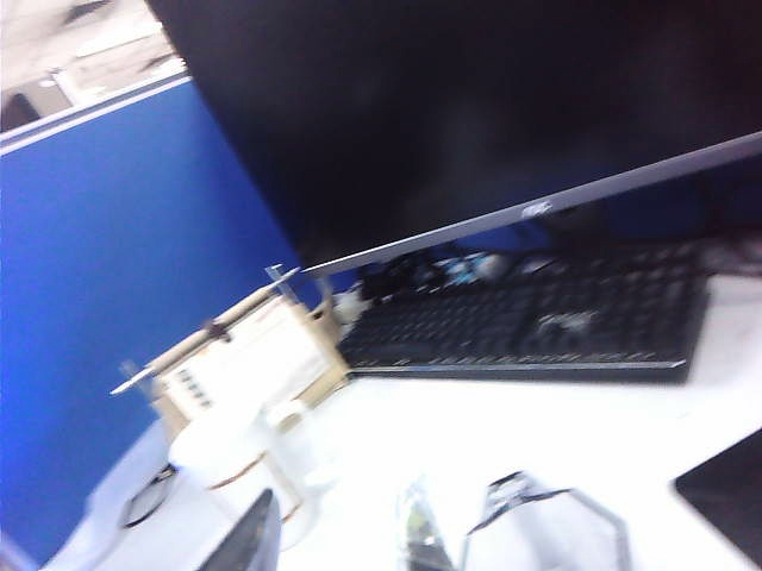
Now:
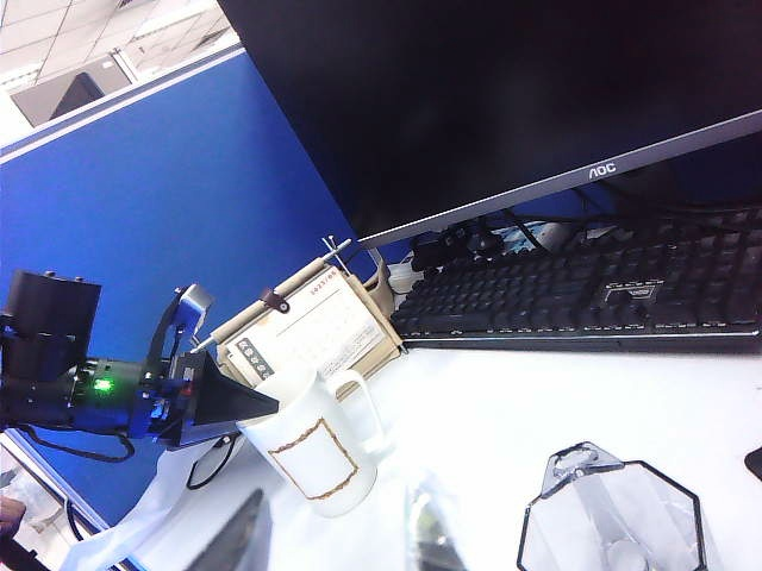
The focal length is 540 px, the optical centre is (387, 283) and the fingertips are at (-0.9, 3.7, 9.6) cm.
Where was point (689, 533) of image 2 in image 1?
[618, 558]
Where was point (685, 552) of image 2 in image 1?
out of view
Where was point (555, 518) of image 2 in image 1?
[493, 546]
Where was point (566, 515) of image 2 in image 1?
[504, 543]
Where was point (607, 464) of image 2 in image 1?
[541, 493]
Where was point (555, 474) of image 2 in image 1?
[492, 503]
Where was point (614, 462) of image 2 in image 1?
[548, 490]
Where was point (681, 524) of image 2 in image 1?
[611, 549]
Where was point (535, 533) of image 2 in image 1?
[474, 562]
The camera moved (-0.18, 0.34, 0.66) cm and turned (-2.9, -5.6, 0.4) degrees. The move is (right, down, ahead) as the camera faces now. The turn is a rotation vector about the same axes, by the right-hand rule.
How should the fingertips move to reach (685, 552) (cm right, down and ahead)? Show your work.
In image 1: out of view, so can't triangulate
Estimated depth ≈ 22.7 cm
Right of the camera = (x - centre x) · depth / focal length = (685 - 387) · 22.7 / 540 = 12.5 cm
Down from the camera = (y - centre y) · depth / focal length = (552 - 283) · 22.7 / 540 = 11.3 cm
From the fingertips = (right, down, depth) - fingertips = (12.5, 11.3, 22.7) - (-0.9, 3.7, 9.6) = (13.4, 7.6, 13.1) cm
Between the fingers? no
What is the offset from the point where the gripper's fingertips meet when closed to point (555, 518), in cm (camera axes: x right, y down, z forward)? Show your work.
In image 1: (493, 546)
Lens distortion: small
With the camera's turn undone = (493, 546) rotated by (2.9, 5.6, -0.4) degrees = (548, 518)
Parallax in x = 548 - 555 = -7 px, too small to triangulate
Estimated depth ≈ 27.5 cm
Right of the camera ≈ 8.5 cm
Down from the camera ≈ 11.8 cm
From the fingertips = (right, down, depth) - fingertips = (8.5, 11.8, 27.5) - (-0.9, 3.7, 9.6) = (9.4, 8.1, 17.9) cm
Between the fingers? no
